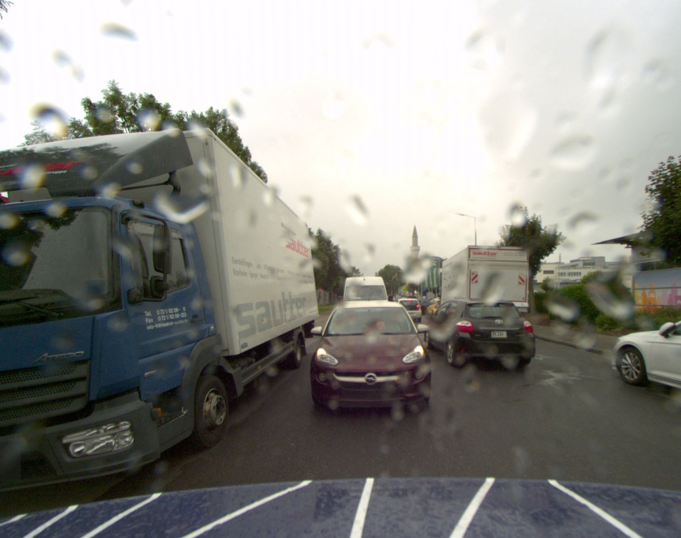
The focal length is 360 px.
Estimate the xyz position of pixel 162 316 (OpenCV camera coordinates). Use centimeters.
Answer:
(-160, 45, 337)

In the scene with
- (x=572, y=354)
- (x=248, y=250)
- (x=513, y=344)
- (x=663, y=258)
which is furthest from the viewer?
(x=663, y=258)

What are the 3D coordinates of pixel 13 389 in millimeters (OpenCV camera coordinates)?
(-2203, 831, 2558)

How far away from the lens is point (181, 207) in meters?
4.41

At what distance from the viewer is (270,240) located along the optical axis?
6496 mm

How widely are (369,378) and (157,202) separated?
3270 millimetres

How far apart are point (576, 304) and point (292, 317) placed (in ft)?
48.6

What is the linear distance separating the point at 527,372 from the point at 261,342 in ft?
17.8

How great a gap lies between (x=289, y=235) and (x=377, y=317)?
324 centimetres

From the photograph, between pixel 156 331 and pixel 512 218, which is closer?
pixel 156 331

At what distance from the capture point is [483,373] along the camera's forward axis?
287 inches

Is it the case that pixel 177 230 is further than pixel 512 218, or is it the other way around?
pixel 512 218

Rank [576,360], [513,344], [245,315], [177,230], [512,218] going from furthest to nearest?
[512,218]
[576,360]
[513,344]
[245,315]
[177,230]

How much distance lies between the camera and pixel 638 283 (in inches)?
809

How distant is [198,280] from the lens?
169 inches

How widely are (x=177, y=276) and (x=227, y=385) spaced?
4.60 feet

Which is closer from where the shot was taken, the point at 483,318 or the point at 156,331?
the point at 156,331

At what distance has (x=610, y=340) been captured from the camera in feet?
38.8

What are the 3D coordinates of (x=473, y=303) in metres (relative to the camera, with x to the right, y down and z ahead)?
(5.62, 1.44, 14.35)

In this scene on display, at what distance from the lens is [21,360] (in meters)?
2.59

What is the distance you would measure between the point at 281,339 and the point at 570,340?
37.4 feet

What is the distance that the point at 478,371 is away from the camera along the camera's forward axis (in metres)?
7.35

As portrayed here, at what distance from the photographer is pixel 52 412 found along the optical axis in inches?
99.1
